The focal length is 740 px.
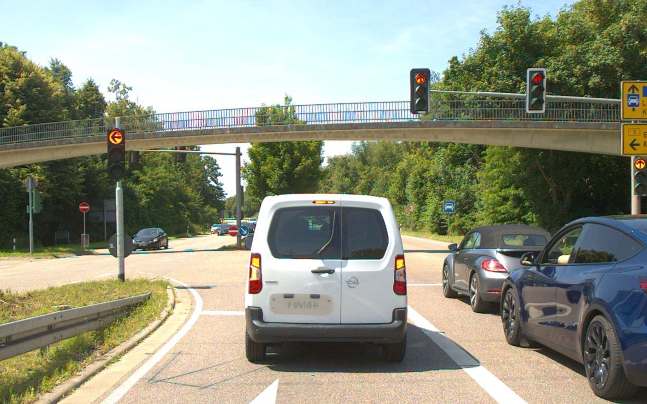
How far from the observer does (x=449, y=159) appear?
198 feet

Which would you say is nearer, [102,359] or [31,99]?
[102,359]

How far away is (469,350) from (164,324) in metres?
4.63

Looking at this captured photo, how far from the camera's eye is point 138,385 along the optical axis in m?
6.73

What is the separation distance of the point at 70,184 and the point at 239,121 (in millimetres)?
28556

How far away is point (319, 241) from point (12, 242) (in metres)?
52.8

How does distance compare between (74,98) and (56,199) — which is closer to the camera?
(56,199)

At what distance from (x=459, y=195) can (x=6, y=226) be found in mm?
34488

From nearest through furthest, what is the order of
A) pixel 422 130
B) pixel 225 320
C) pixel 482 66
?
pixel 225 320, pixel 422 130, pixel 482 66

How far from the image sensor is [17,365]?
7.13 metres

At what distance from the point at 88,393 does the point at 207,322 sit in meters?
4.49

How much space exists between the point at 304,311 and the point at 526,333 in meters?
2.99

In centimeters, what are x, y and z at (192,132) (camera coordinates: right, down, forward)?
(-712, -360, 4012)

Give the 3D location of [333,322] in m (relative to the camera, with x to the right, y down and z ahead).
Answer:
(0.11, 1.19, 7.65)

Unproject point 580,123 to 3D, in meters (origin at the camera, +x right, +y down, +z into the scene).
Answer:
(12.05, -3.49, 34.70)

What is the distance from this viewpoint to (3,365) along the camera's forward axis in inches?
276

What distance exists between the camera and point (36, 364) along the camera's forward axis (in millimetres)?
7399

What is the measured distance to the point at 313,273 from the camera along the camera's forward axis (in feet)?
24.6

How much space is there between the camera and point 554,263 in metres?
8.70

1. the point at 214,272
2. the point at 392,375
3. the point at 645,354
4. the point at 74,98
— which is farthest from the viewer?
the point at 74,98

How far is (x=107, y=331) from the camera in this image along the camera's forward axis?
914 centimetres

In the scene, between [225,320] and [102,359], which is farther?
[225,320]

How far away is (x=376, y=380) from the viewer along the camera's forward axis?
718 cm
